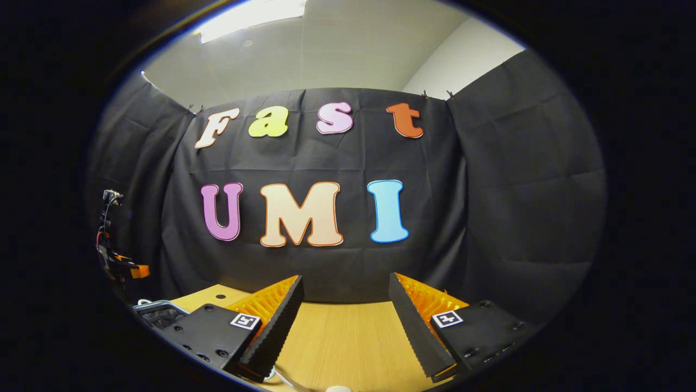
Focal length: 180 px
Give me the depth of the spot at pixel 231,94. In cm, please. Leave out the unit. 160.8
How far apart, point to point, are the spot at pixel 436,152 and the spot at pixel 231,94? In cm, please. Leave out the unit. 270.9
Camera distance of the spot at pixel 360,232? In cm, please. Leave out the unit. 73.4
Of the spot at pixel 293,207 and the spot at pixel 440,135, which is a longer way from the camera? spot at pixel 440,135
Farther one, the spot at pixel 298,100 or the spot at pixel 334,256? spot at pixel 298,100
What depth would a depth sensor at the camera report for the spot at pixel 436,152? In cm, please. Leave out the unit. 82.9
